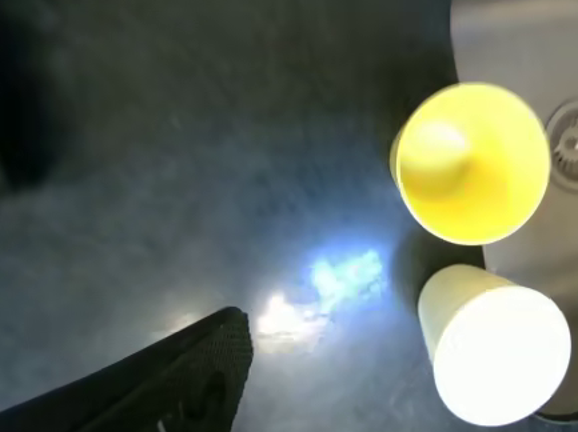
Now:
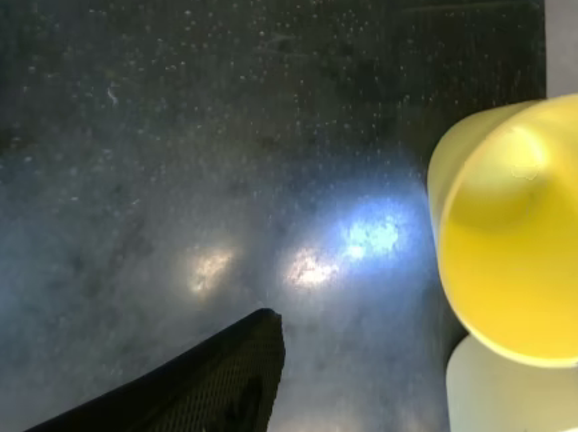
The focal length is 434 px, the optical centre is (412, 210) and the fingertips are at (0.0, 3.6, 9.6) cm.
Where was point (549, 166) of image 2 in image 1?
[469, 149]
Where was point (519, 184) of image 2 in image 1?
[452, 163]
